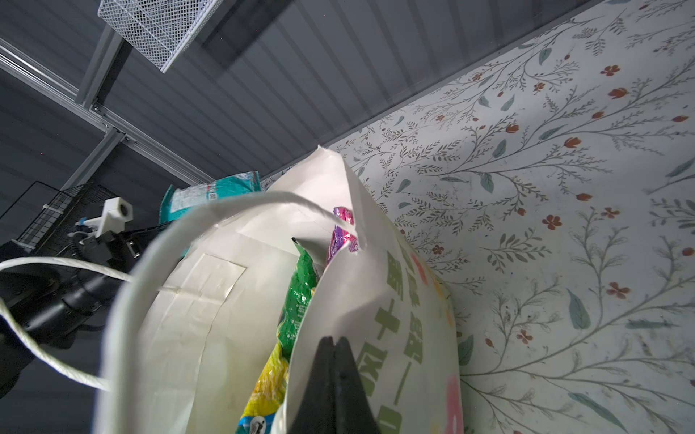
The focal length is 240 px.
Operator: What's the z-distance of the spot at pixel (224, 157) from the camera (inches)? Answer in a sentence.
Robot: From the viewpoint of this photo, the spot at pixel (224, 157) is 32.5 in away.
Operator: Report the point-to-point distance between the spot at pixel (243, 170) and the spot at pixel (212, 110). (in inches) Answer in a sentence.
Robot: Measured in 3D, the distance from the spot at pixel (243, 170) to the spot at pixel (212, 110) is 9.2 in.
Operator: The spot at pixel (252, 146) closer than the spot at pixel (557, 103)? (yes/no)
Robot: no
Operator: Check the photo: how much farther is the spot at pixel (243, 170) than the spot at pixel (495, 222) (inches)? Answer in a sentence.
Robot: The offset in depth of the spot at pixel (243, 170) relative to the spot at pixel (495, 222) is 22.0 in.
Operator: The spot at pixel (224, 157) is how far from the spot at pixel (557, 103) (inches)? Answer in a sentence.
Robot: The distance from the spot at pixel (557, 103) to the spot at pixel (224, 157) is 33.0 in.
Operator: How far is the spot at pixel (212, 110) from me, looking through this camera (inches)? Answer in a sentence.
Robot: The distance between the lens and the spot at pixel (212, 110) is 26.5 in.
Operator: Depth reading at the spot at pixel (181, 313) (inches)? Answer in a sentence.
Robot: The distance between the camera and the spot at pixel (181, 313) comes out to 8.8 in.
